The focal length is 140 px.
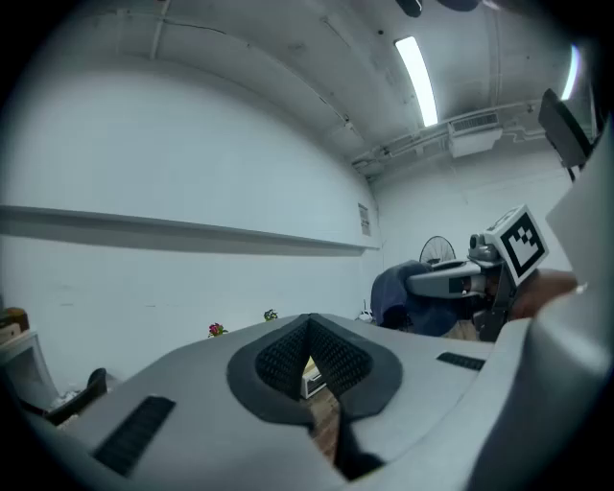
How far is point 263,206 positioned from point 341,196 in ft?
4.449

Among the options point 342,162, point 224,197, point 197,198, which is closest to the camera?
point 197,198

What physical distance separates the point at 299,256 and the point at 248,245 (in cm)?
54.6

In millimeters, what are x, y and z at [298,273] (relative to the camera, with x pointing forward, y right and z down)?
(1428, -90, 292)

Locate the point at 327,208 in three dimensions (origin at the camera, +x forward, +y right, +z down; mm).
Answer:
(1717, 241, -440)

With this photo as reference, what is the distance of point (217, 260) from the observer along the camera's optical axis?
2.961 feet

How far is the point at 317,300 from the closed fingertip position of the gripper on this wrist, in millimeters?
1566

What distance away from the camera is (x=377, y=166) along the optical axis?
2.833 m

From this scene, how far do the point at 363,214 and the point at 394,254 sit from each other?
1.168 meters

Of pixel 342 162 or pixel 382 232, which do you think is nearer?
pixel 342 162

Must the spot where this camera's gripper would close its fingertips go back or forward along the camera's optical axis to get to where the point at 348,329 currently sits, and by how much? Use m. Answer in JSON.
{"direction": "back", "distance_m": 0.029}

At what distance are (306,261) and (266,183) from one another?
0.861 m

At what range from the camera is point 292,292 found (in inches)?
52.32

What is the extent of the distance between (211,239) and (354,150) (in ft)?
9.113

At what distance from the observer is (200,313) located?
2.500ft

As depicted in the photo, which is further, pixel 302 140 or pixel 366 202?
pixel 366 202

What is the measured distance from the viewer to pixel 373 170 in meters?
2.985

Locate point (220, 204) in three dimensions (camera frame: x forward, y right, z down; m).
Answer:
(0.830, -0.562, -0.257)

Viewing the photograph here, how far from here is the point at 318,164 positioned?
1752mm

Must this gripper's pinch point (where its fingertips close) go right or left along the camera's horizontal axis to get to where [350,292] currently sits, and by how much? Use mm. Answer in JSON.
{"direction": "right", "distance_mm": 653}

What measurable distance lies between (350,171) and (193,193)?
2.636m

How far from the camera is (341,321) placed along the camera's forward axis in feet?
0.304

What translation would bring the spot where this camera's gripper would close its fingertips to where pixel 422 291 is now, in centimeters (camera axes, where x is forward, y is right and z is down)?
(5.2, 14.8, 1.0)

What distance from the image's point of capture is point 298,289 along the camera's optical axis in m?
1.399

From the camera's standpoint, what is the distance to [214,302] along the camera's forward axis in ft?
2.752

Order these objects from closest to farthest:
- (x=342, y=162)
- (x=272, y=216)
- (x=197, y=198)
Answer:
1. (x=197, y=198)
2. (x=272, y=216)
3. (x=342, y=162)

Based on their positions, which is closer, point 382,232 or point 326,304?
point 326,304
